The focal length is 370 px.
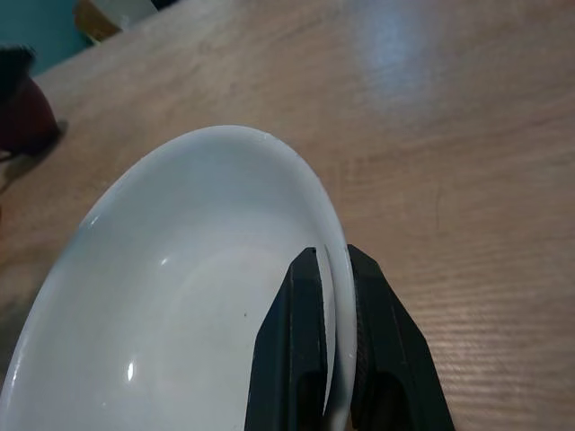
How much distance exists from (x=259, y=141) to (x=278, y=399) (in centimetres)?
7.5

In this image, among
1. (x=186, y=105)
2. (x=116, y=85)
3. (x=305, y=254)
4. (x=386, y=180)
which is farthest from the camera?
(x=116, y=85)

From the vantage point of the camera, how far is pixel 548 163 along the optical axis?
151mm

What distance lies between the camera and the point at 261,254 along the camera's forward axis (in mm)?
139

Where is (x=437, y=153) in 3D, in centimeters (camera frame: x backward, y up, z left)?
(-17.8, 2.9, -7.2)

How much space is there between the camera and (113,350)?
15.2 cm

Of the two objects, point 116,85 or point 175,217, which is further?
point 116,85

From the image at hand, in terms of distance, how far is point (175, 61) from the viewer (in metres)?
0.383

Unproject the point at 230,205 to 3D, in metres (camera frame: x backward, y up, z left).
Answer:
(-0.147, 0.003, 0.024)

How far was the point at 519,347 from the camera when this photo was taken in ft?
0.410

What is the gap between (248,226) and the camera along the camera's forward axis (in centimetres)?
14.5

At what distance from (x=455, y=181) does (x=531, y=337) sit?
7.0cm

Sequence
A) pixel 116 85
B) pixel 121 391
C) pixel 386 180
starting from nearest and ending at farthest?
1. pixel 121 391
2. pixel 386 180
3. pixel 116 85

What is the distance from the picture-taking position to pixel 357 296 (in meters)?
0.080

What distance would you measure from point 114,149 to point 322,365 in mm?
338

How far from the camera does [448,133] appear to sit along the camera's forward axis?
0.590ft

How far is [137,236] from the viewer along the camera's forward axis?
16.3 centimetres

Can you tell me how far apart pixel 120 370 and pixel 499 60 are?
0.231 meters

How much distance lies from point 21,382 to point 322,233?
13.2 cm

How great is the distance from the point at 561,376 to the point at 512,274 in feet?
0.117

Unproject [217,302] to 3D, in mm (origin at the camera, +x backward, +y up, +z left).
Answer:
(-143, -35, 28)

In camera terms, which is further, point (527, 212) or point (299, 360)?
point (527, 212)

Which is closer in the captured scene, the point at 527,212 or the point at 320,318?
the point at 320,318
